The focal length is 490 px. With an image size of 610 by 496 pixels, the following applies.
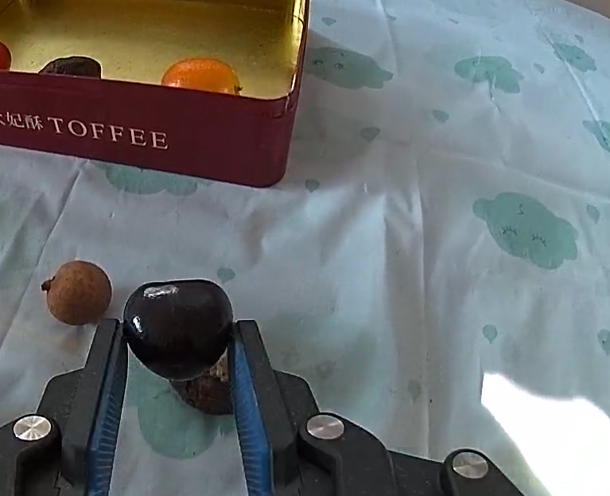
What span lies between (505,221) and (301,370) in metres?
0.139

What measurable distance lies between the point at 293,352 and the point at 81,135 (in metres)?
0.141

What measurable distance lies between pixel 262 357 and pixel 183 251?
11.0 cm

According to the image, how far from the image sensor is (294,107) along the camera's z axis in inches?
8.18

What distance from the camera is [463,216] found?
243 mm

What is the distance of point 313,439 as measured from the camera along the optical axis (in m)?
0.080

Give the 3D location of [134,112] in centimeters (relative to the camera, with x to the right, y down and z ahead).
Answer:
(-7.4, -6.0, 20.0)

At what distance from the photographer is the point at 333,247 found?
8.63 inches

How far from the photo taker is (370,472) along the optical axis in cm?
7.3

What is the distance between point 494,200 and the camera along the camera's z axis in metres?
0.255

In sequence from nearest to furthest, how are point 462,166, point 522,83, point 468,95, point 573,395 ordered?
point 573,395
point 462,166
point 468,95
point 522,83

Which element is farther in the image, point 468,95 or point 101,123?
point 468,95

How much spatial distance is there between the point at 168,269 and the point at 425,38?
10.69 inches

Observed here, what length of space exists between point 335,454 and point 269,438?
0.012 metres

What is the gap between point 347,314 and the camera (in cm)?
20.1

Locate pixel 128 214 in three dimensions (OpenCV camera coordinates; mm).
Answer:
(-79, -15, 210)

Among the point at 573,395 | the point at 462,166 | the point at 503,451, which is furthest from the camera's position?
the point at 462,166

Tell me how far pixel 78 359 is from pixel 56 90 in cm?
12.0

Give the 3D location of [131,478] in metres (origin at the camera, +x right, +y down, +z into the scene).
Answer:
(-0.055, 0.081, 0.149)

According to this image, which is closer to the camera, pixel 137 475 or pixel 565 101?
pixel 137 475

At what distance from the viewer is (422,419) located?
180 millimetres

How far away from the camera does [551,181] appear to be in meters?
0.277

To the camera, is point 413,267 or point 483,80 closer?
point 413,267
